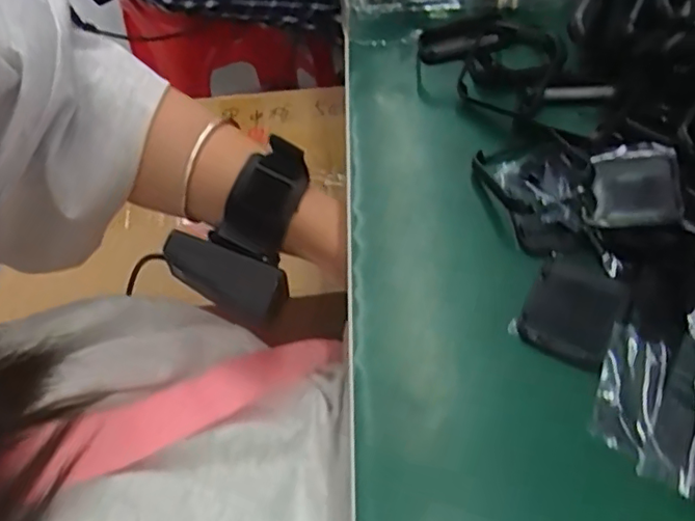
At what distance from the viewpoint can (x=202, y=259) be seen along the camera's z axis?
12.86 inches

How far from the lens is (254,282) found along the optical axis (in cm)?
32.2

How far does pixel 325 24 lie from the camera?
904 millimetres

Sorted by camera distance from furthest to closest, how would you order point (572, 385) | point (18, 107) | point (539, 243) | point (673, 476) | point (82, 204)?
point (82, 204) → point (18, 107) → point (539, 243) → point (572, 385) → point (673, 476)

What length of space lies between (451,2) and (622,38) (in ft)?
0.28

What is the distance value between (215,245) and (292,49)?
41.61 inches

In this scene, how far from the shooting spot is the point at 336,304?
0.61 m

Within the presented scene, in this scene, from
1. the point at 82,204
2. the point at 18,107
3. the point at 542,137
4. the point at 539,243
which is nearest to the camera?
the point at 539,243

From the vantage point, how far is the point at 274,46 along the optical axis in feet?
4.21

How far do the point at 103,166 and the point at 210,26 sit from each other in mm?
618

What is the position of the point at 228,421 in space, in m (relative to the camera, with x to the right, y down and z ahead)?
(-0.066, 0.089, 0.336)

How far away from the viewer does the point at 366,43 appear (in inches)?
12.55

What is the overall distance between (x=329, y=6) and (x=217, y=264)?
663mm

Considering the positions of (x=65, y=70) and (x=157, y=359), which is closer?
(x=65, y=70)

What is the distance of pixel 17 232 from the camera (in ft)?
1.09

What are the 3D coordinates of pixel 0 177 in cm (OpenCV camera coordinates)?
(-16.5, -3.9, 28.9)

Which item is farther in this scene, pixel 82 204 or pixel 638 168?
pixel 82 204

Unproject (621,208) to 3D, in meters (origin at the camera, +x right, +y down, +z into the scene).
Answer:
(0.101, -0.019, 0.226)

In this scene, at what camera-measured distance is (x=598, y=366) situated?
7.93 inches

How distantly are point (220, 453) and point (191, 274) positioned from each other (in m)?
0.10

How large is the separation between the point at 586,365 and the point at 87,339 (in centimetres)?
26.7

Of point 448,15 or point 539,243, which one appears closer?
point 539,243

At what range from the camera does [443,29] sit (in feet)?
1.02
